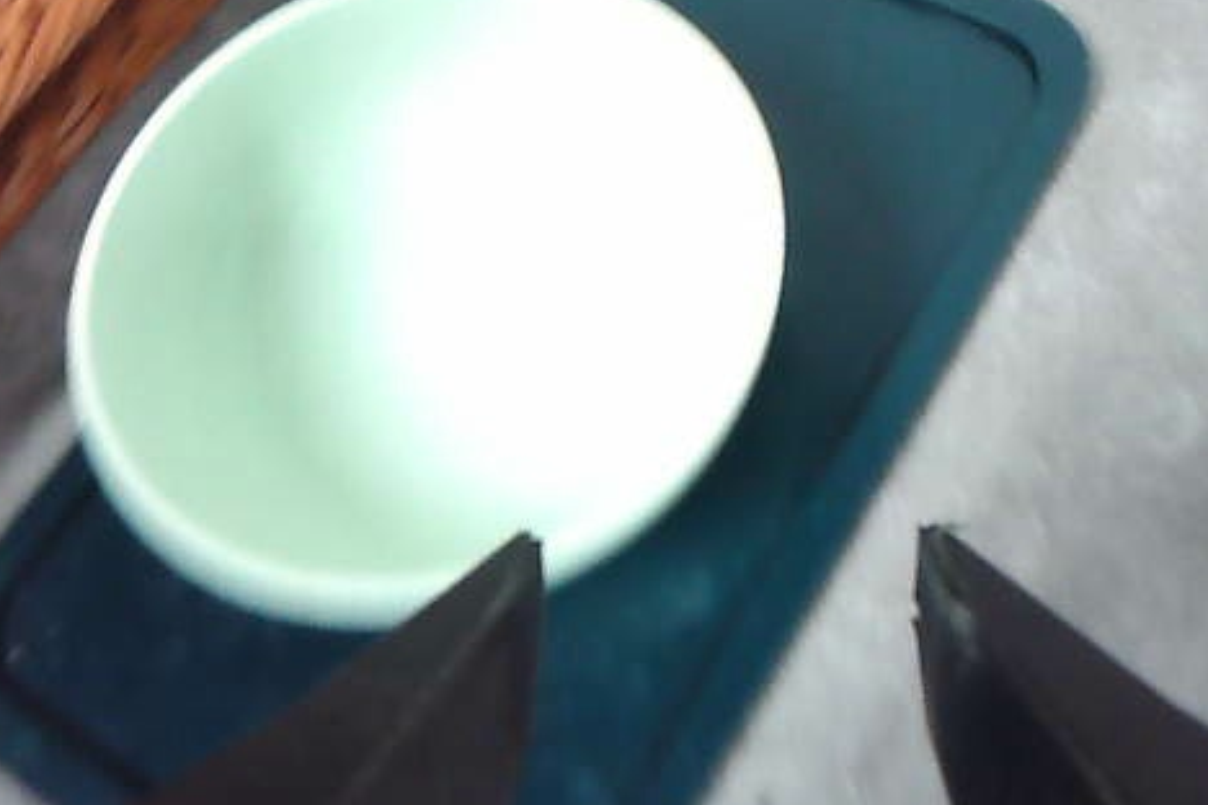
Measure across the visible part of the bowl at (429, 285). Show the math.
True size ~ 13.2 cm
Edges: (67, 375), (781, 197)
Apparent size = sqrt((781 - 67)**2 + (375 - 197)**2) = 736 px
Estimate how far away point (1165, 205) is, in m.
0.271
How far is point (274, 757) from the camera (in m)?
0.081
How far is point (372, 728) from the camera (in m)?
0.084
